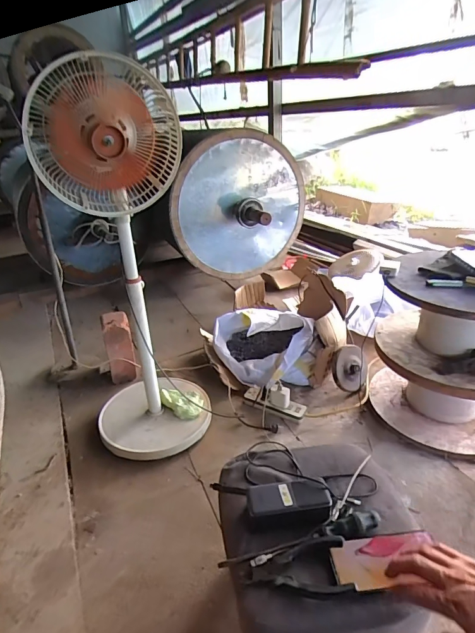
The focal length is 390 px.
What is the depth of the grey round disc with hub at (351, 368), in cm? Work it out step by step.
Edge pixels: (349, 344), (350, 393)
Real size ≈ 16.1 cm
Size in the image = sqrt((350 - 349)^2 + (393 - 344)^2) = 49 px
Distance from the camera = focal length * real size / size in the image = 390 * 16.1 / 49 = 128.1 cm
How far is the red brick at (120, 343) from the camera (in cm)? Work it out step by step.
Edge pixels: (112, 311), (126, 383)
Real size ≈ 25.2 cm
Size in the image = sqrt((126 - 112)^2 + (383 - 311)^2) = 73 px
Distance from the camera = focal length * real size / size in the image = 390 * 25.2 / 73 = 134.6 cm
